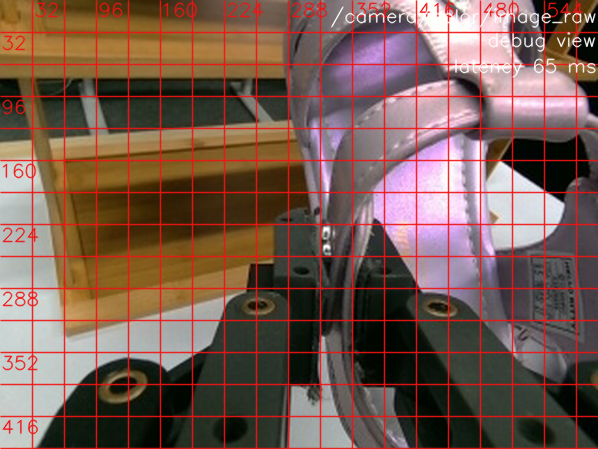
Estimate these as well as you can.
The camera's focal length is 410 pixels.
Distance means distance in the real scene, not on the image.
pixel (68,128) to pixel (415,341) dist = 1817 mm
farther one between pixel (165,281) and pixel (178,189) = pixel (178,189)
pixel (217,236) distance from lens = 368 mm
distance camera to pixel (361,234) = 85 mm
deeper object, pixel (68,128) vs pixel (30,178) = pixel (68,128)
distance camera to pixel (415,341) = 69 mm
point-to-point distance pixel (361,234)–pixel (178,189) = 351 mm
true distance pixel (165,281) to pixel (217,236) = 68 mm
